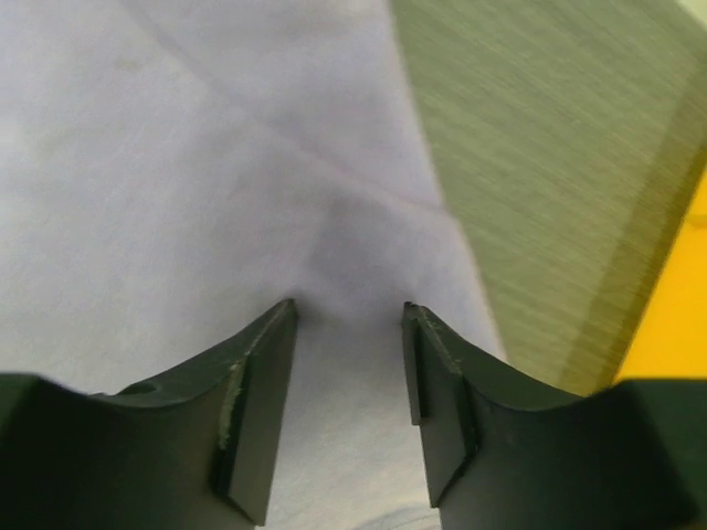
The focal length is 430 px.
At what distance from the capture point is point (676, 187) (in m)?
0.205

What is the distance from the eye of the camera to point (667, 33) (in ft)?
0.645

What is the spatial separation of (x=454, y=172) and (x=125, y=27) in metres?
0.121

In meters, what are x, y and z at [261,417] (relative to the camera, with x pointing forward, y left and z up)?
(0.105, 0.023, -0.037)

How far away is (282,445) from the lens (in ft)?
0.512

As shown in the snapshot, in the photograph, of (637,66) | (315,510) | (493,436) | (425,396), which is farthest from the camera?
(637,66)

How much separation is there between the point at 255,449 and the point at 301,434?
6.2cm

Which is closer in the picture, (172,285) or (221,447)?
(221,447)

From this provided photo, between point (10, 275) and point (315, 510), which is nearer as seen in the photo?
point (10, 275)

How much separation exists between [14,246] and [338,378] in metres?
0.111

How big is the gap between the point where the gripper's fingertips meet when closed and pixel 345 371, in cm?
2.4

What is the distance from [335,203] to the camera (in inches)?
6.12

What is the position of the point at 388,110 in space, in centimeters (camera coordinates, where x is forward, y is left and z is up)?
(15.9, -1.2, 5.7)

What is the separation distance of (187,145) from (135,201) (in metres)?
0.024

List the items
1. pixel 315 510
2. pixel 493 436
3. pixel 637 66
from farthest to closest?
pixel 637 66 > pixel 315 510 > pixel 493 436

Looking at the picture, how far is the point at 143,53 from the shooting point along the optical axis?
5.24 inches

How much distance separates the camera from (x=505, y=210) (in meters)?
0.177

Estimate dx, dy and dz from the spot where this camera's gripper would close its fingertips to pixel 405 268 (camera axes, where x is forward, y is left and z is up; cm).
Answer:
(1.6, -2.2, 1.6)

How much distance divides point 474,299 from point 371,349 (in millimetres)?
48

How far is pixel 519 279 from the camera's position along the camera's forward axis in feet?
0.597

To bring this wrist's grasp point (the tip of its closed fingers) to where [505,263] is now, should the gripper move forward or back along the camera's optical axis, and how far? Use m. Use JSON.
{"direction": "forward", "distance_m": 0.030}

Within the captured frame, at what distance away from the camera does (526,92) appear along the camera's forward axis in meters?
0.176

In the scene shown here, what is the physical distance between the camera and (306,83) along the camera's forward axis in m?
0.149

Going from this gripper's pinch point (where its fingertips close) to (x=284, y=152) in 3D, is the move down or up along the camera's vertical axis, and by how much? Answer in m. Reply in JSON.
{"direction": "up", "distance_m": 0.056}

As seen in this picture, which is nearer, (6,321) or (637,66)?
(6,321)

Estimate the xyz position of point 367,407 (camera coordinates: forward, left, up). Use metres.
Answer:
(0.164, -0.005, -0.055)

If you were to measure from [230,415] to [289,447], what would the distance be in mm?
86
